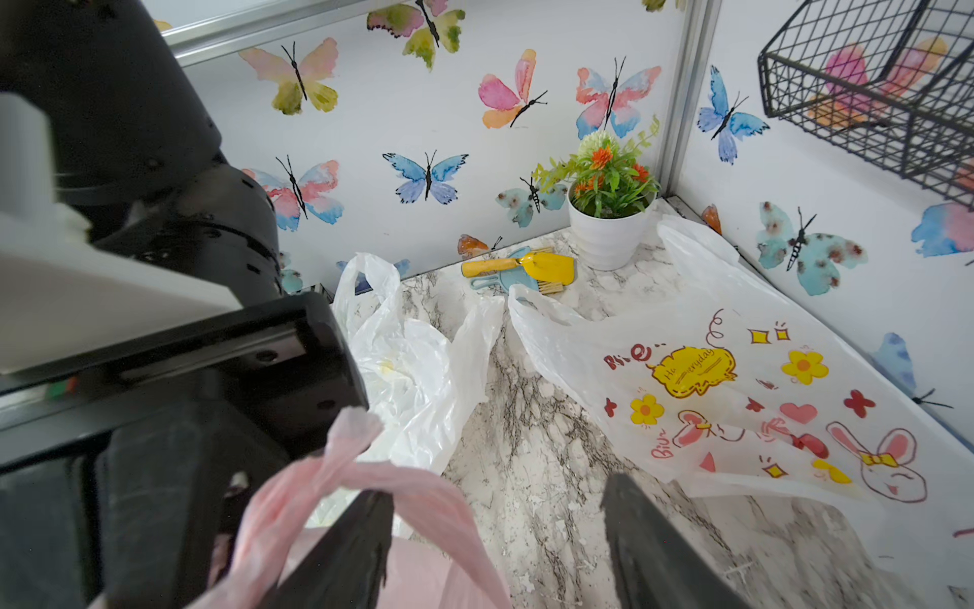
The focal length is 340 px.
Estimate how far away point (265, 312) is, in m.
0.099
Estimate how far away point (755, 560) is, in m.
0.324
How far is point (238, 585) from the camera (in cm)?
6.3
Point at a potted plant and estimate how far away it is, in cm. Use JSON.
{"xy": [614, 191], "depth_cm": 45.6}
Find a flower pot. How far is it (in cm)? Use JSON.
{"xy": [606, 239], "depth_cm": 51.3}
